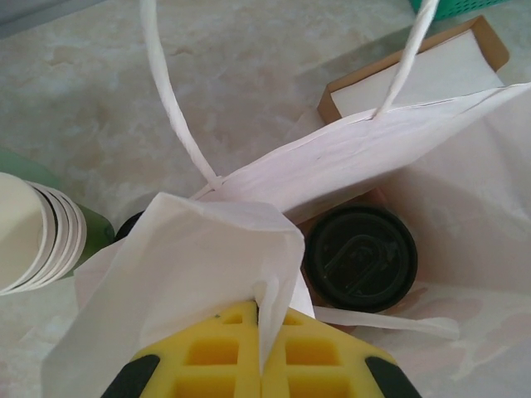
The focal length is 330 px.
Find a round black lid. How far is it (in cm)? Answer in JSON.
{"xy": [360, 257], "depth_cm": 25.4}
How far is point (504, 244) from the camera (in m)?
0.20
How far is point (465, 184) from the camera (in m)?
0.21
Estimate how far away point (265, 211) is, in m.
0.11
